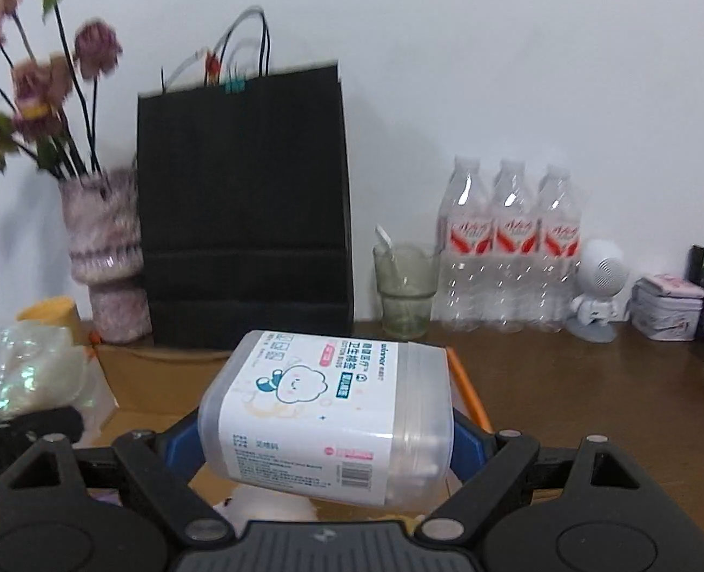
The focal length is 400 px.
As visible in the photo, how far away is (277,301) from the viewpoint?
0.45 metres

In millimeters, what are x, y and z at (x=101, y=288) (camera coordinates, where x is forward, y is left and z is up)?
(471, 339, 1)

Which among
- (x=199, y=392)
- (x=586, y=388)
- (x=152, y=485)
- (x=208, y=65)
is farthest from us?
(x=208, y=65)

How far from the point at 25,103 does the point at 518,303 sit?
25.86 inches

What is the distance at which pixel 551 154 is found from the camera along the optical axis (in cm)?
48.3

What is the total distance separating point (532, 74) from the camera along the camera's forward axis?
451 mm

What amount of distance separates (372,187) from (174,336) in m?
0.32

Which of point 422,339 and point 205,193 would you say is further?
point 422,339

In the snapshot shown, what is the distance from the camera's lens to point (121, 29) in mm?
456

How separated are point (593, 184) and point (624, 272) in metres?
0.13

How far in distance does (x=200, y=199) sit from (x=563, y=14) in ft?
1.82

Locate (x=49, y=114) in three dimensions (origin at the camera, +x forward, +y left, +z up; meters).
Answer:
(0.325, 0.331, 0.202)

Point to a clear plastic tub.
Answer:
(325, 416)

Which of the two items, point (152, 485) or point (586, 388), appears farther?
point (586, 388)

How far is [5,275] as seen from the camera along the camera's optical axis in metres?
0.61

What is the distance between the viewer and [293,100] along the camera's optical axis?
1.267 feet

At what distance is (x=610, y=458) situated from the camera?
73 mm

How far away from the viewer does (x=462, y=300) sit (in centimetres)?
51.3
